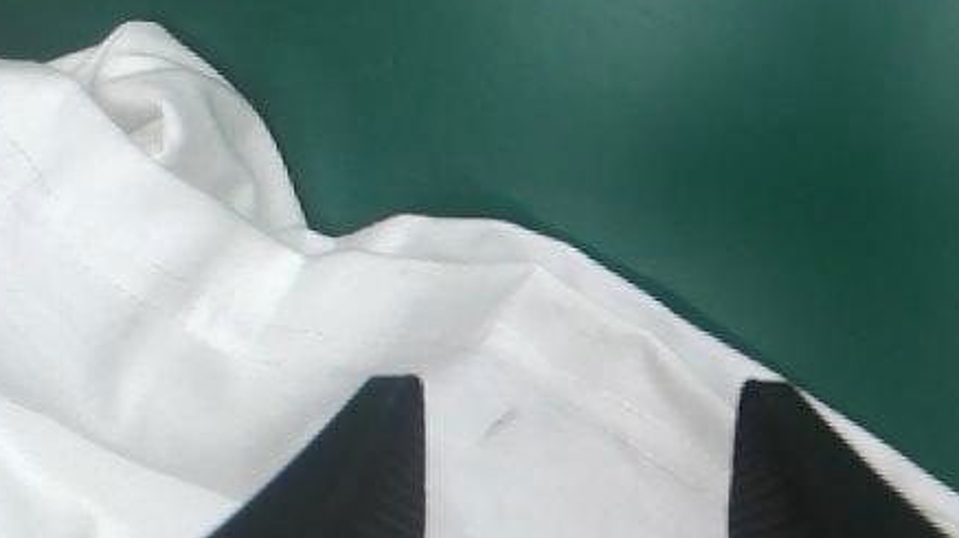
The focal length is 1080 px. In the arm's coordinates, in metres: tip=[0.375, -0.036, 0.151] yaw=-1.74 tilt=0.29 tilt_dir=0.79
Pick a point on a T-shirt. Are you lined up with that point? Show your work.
T-shirt: at (198, 332)
Spot straight below the gripper: (674, 271)
Offset right in the picture ≈ -0.090 m
Offset up in the picture ≈ -0.018 m
Picture right, in the arm's axes = (cos(yaw), sin(yaw)) = (cos(-1.74), sin(-1.74)) = (-0.168, -0.986)
Picture up, in the arm's axes = (-sin(yaw), cos(yaw)) = (0.986, -0.168)
Move = offset right × picture right + offset up × picture up = -0.090 × (-0.168, -0.986) + (-0.018) × (0.986, -0.168) = (-0.003, 0.092) m
Goal = tip + move = (0.375, -0.036) + (-0.003, 0.092) = (0.372, 0.056) m
Distance to move = √((-0.003)² + 0.092²) = 0.092 m
Lined up (within 0.02 m)? 0.092 ≥ 0.02, so no
